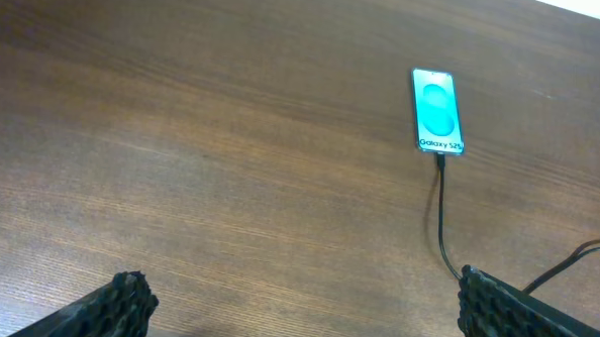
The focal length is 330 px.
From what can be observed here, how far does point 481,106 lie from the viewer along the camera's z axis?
521mm

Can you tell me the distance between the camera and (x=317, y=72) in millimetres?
496

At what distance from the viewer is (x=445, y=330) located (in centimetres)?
37.6

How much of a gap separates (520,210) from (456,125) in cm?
15.1

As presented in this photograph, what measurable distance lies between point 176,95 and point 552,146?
0.576 meters

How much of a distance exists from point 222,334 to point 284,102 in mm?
300

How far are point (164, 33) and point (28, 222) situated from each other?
0.298 metres

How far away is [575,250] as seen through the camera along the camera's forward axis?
44.2cm

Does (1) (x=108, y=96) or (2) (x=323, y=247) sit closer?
(2) (x=323, y=247)

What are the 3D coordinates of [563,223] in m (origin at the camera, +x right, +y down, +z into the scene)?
(0.379, 0.079, 0.457)

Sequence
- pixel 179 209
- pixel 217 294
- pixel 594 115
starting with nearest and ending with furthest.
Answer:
pixel 217 294 < pixel 179 209 < pixel 594 115

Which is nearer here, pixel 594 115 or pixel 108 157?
pixel 108 157

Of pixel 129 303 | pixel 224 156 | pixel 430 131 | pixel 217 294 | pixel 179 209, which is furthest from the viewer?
pixel 430 131

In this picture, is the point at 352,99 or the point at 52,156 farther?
the point at 352,99

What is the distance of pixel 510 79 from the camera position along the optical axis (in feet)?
1.825

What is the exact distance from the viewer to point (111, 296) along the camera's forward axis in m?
0.080

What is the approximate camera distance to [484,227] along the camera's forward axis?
0.435 m

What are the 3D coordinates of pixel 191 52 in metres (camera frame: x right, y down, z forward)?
(-0.155, -0.166, 0.475)

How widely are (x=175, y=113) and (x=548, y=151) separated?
0.564 m

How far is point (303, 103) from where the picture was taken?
469 mm

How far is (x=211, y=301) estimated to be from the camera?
352 mm

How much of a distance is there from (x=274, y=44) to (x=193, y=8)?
13.6 centimetres

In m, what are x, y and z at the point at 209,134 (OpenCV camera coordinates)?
(-0.116, -0.044, 0.428)
